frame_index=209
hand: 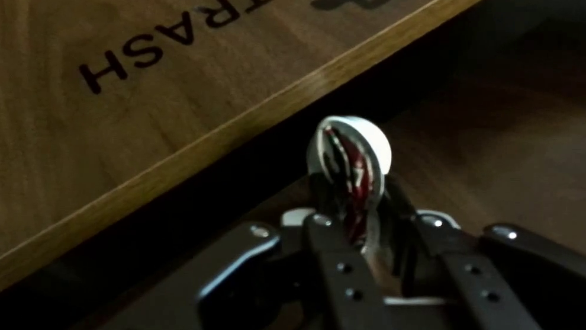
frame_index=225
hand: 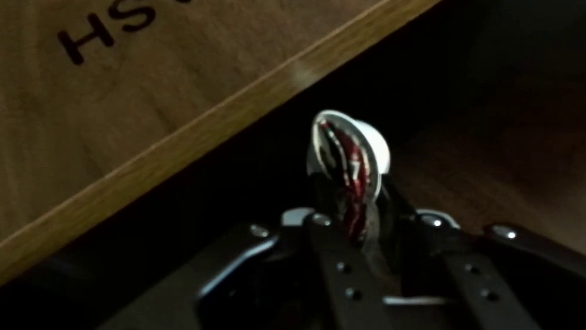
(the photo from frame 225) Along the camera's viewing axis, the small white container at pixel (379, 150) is 15.4 centimetres out.
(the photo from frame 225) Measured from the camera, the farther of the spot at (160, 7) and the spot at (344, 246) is the spot at (160, 7).
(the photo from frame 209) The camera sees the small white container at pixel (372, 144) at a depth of 15.4 centimetres.
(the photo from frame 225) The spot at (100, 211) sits 12.8 centimetres from the camera.
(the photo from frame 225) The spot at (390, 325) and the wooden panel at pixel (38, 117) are 11.3 centimetres apart.
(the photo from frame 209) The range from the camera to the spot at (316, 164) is 16.6 centimetres.
